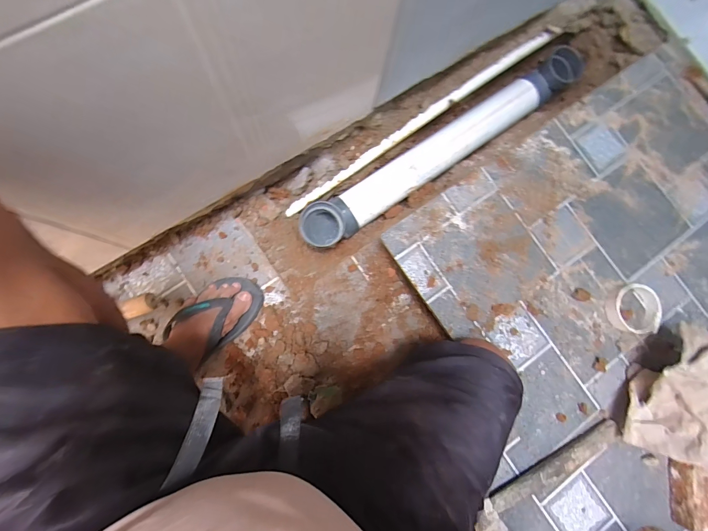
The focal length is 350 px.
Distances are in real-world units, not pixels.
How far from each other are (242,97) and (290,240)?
385 millimetres

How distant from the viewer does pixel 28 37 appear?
0.240m

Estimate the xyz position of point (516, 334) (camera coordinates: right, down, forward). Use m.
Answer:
(0.303, 0.128, 0.656)

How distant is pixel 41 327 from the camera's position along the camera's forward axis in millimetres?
247

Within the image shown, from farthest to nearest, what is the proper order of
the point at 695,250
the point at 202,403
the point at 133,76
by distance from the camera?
the point at 695,250, the point at 202,403, the point at 133,76

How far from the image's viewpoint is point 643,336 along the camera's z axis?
26.75 inches

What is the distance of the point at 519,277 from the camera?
0.672 metres

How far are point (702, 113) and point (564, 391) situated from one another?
0.661 meters

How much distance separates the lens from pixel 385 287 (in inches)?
28.49

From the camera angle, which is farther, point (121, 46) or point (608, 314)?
point (608, 314)

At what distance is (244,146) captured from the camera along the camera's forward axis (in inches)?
20.81

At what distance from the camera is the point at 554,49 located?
91.1 cm

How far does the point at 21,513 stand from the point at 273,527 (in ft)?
0.551

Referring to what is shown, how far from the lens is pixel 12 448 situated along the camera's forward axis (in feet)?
0.743

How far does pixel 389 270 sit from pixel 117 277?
529mm

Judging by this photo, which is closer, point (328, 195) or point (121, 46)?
point (121, 46)

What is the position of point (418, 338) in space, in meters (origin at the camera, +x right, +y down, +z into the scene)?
(0.130, 0.147, 0.711)

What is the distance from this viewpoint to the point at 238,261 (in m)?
0.713

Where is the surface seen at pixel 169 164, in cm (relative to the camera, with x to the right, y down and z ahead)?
(-25.1, -13.7, 47.9)

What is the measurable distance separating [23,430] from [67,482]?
56 mm

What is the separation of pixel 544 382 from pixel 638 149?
529mm

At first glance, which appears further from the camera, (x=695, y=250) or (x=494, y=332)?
(x=695, y=250)

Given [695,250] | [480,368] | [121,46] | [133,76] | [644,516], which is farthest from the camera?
[695,250]
